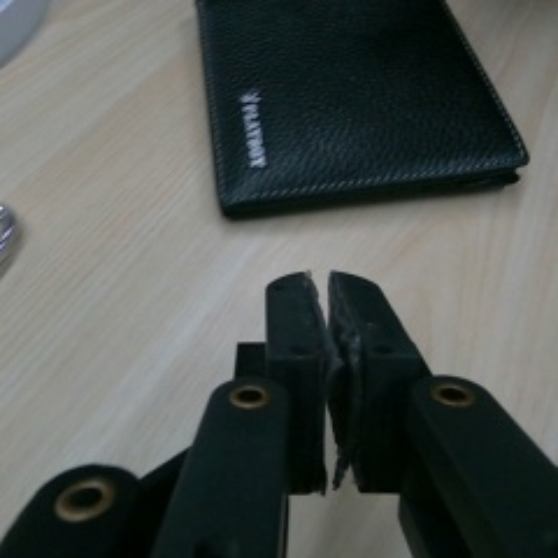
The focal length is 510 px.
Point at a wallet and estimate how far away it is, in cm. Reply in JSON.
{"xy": [359, 115], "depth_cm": 16.8}
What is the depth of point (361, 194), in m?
0.156
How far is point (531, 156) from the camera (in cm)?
17.8
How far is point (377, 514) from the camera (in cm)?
11.3
